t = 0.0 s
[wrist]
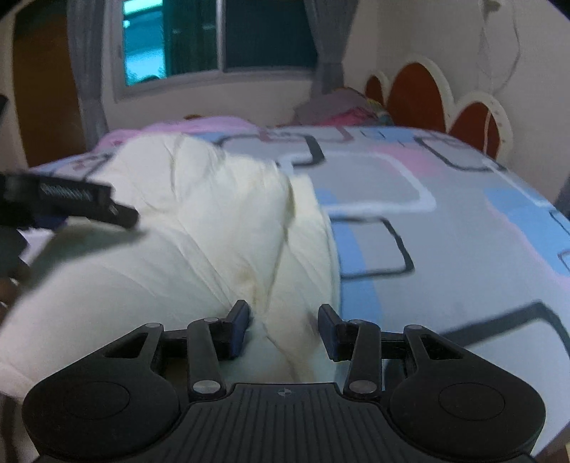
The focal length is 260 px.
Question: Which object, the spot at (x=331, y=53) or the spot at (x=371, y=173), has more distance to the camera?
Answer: the spot at (x=331, y=53)

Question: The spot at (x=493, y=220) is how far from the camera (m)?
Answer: 0.34 m

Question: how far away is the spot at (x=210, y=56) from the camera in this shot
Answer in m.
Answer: 1.63 m

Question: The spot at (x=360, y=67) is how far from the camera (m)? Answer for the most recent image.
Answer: 1.73 m

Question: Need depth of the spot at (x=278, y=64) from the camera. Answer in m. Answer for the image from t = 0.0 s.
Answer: 1.74 m

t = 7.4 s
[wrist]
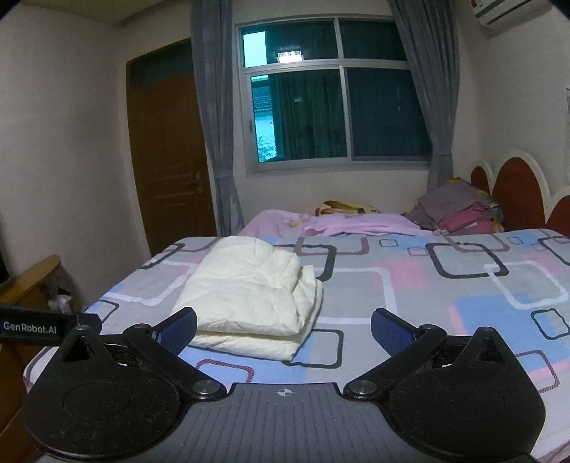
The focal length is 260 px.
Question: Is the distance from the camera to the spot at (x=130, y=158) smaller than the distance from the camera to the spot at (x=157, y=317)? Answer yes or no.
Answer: no

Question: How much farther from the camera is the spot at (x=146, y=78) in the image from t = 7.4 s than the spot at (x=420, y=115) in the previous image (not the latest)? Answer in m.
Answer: 0.84 m

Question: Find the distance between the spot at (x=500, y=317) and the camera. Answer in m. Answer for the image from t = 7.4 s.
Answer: 0.44 m

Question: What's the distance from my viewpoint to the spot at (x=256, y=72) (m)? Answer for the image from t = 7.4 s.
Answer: 2.04 m

